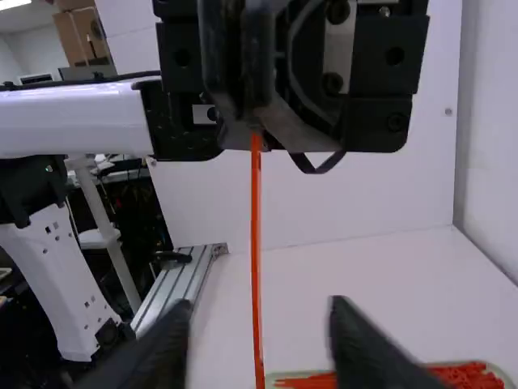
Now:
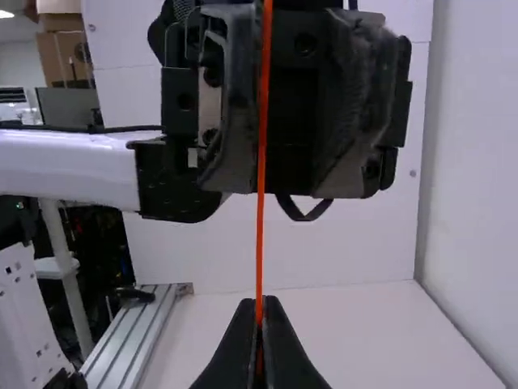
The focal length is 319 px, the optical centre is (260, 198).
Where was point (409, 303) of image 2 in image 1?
[448, 248]
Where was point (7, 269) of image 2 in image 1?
[46, 229]
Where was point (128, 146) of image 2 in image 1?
[133, 87]
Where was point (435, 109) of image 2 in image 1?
[472, 35]
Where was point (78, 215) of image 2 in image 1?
[116, 190]
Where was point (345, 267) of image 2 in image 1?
[378, 216]
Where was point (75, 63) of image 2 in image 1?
[93, 40]
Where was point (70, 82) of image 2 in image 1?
[91, 60]
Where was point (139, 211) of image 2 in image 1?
[153, 154]
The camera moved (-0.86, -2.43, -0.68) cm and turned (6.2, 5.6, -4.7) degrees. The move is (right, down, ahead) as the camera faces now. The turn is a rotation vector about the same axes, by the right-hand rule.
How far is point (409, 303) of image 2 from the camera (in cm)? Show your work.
In image 1: (448, 248)
Lens distortion: small
Corrected for the turn = (448, 248) rotated by (-6.2, -5.6, 4.7) degrees = (406, 294)
Parallax in y = 294 - 303 = -9 px, too small to triangulate
Depth by eye ≈ 78.8 cm
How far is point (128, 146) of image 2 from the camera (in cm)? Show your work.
In image 1: (133, 87)
Lens distortion: small
Corrected for the turn = (133, 87) rotated by (-6.2, -5.6, 4.7) degrees = (109, 109)
Parallax in y = 109 - 146 = -37 px
Pixels from centre = 109 - 198 = -89 px
Depth = (focal length * move down - pixels from centre * move ahead) / parallax = (319 * (-2.43) - (-89) * (-0.68)) / (-37) = (-775.17 - 60.52) / (-37) = -835.69 / (-37) = 22.6 cm
